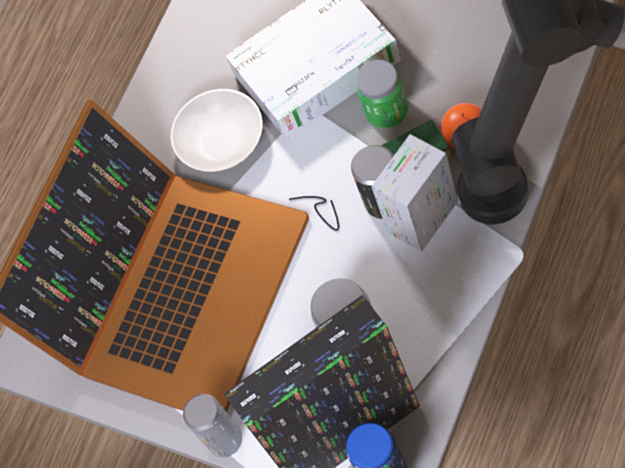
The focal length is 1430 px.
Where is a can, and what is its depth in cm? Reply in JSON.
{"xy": [212, 425], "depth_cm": 195.2}
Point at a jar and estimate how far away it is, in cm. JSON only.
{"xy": [381, 93], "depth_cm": 216.2}
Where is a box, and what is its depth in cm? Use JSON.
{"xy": [416, 193], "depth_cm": 201.4}
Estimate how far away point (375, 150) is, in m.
2.096
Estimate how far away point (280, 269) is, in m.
2.167
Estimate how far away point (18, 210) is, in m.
3.200
